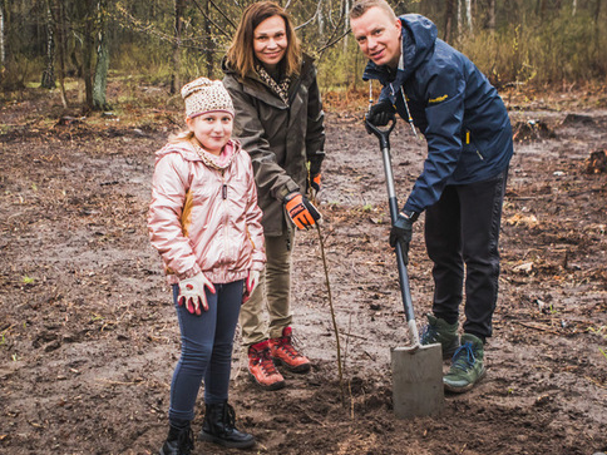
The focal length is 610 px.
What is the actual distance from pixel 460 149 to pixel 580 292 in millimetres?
2338

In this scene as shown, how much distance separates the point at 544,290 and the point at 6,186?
22.5ft

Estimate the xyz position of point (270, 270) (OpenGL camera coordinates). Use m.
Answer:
(-0.20, -0.26, -3.71)

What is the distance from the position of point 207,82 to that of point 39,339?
2.46m

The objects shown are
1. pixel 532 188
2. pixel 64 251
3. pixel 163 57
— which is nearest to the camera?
pixel 64 251

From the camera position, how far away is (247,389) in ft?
11.4

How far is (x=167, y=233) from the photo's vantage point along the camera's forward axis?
244 centimetres

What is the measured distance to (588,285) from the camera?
4.99 m

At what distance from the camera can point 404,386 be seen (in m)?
3.04

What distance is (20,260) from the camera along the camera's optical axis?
5.69 m

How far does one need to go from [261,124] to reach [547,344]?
2.37 metres

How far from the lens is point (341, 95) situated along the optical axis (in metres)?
16.2

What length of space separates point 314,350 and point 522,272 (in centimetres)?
234

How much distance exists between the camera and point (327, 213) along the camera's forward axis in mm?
7300

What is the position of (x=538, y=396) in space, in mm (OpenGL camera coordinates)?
(1300, -936, -3294)

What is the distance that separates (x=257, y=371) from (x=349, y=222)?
12.0 feet

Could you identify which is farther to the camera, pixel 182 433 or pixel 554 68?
pixel 554 68

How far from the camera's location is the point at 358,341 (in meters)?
4.12

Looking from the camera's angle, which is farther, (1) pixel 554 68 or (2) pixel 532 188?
(1) pixel 554 68

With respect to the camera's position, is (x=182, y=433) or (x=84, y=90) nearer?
(x=182, y=433)

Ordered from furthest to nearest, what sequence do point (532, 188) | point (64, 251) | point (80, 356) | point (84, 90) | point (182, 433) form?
point (84, 90) > point (532, 188) > point (64, 251) > point (80, 356) > point (182, 433)

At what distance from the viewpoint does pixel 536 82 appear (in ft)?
53.6

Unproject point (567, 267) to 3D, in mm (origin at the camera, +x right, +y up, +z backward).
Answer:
(2377, -361, -5378)
